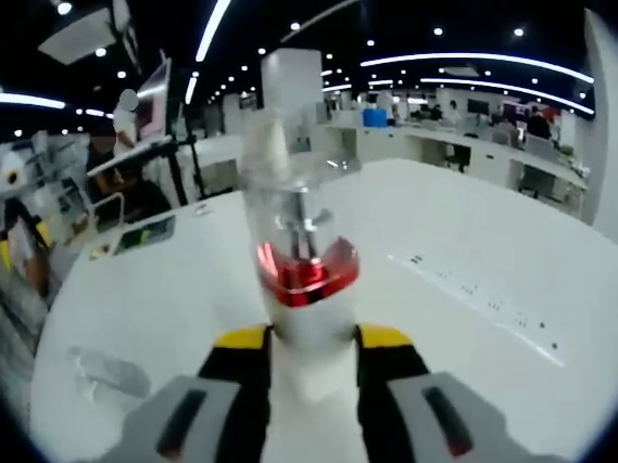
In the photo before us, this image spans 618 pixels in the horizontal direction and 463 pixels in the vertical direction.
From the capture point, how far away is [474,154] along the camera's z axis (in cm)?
151.0

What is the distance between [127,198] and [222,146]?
927mm

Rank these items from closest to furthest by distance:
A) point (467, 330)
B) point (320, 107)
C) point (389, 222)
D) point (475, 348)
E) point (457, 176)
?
point (475, 348) → point (467, 330) → point (389, 222) → point (457, 176) → point (320, 107)

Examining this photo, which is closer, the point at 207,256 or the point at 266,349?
the point at 266,349

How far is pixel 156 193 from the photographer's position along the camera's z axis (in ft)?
4.86

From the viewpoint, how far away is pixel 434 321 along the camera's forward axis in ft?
0.61

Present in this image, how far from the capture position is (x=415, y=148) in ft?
7.39

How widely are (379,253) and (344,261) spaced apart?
9.26 inches

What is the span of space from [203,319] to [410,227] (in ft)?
1.09

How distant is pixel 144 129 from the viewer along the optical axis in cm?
55.1

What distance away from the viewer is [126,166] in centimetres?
44.4

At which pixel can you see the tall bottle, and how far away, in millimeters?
[304,227], 74 millimeters

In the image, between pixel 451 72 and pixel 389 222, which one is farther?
pixel 451 72

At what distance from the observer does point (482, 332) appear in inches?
6.27

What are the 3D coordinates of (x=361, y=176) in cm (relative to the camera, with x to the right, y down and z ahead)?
(15.2, -16.2, 64.1)

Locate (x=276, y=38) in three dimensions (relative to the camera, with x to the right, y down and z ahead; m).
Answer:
(-0.669, -3.802, 3.244)

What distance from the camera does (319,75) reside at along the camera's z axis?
398.2 centimetres

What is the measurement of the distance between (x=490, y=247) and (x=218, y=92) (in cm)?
594.4

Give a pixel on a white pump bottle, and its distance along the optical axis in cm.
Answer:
(304, 281), 7.7 cm
